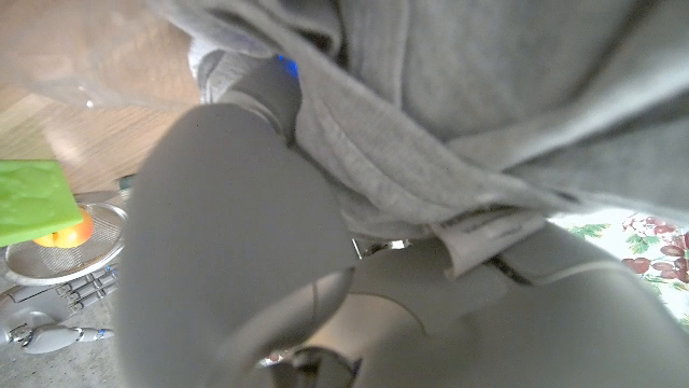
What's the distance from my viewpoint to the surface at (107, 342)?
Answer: 648 millimetres.
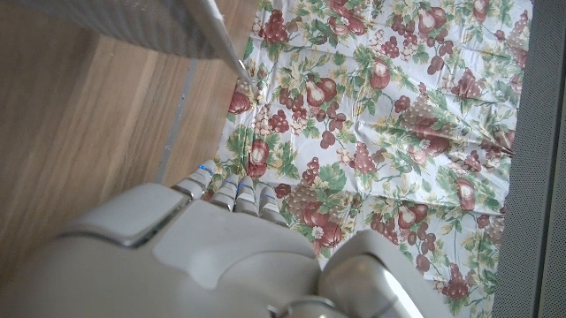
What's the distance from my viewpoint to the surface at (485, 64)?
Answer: 603 millimetres.
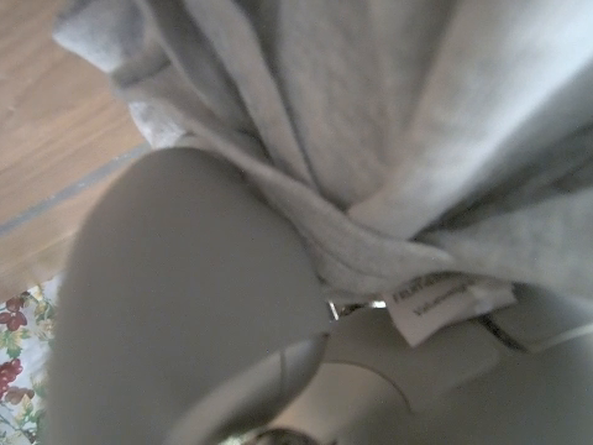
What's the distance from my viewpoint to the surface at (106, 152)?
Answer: 221 millimetres.
